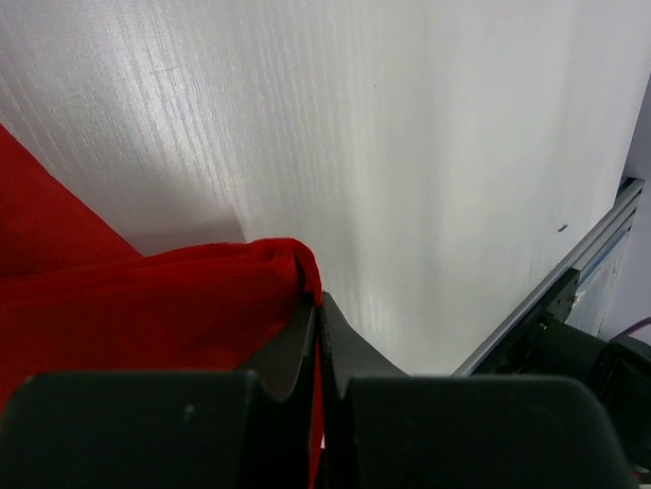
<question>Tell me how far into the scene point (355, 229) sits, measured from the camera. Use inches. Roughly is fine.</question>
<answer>7 in</answer>
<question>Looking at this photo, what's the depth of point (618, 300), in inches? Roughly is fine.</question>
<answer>26 in</answer>
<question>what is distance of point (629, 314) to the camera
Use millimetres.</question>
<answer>658 mm</answer>
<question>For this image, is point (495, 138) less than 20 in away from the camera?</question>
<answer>yep</answer>
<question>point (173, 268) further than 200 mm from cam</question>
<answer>nope</answer>
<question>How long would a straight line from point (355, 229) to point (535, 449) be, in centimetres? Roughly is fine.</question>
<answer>16 cm</answer>
